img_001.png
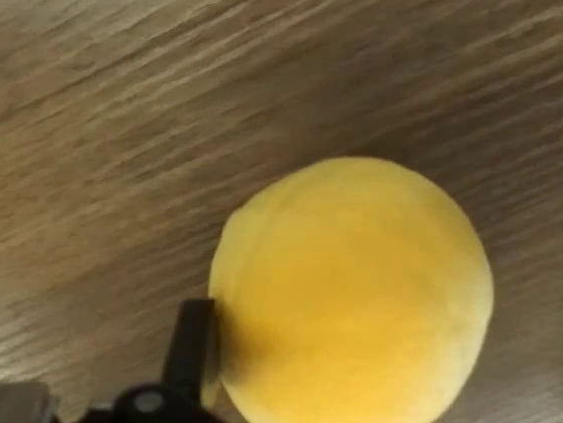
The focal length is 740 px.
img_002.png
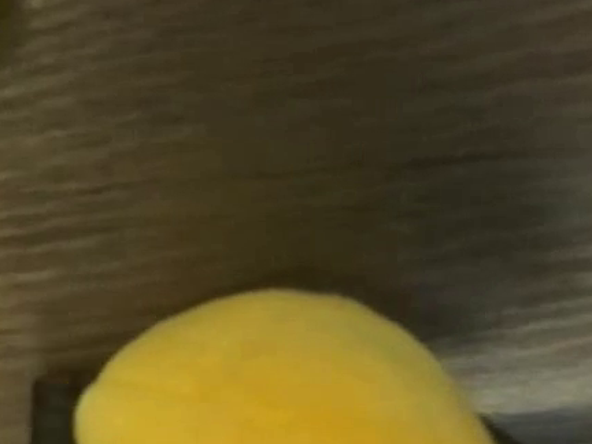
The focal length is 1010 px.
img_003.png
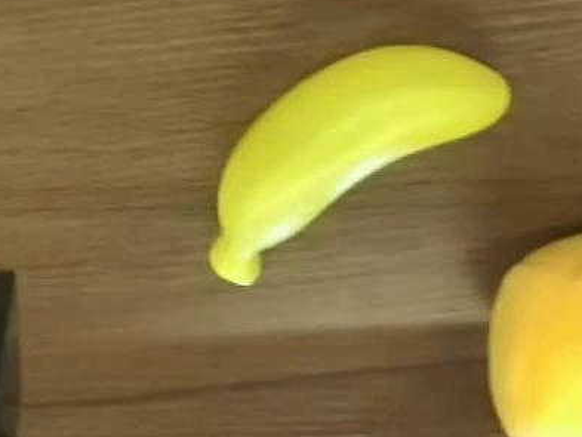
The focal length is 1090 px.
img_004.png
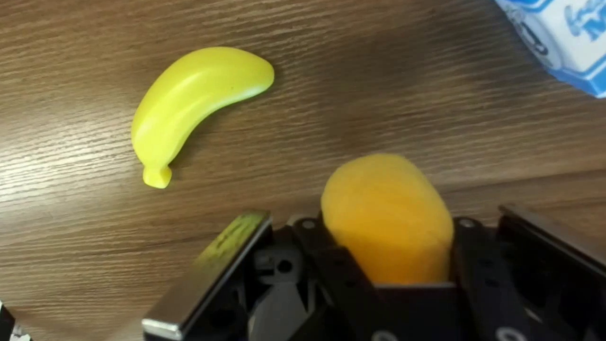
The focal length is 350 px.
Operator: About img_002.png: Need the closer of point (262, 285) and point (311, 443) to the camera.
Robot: That would be point (311, 443).
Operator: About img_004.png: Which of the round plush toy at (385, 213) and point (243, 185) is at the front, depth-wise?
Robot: Closer: the round plush toy at (385, 213)
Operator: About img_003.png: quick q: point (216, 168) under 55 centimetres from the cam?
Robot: Yes
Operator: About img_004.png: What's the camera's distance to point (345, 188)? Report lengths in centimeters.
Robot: It's roughly 14.1 centimetres from the lens.
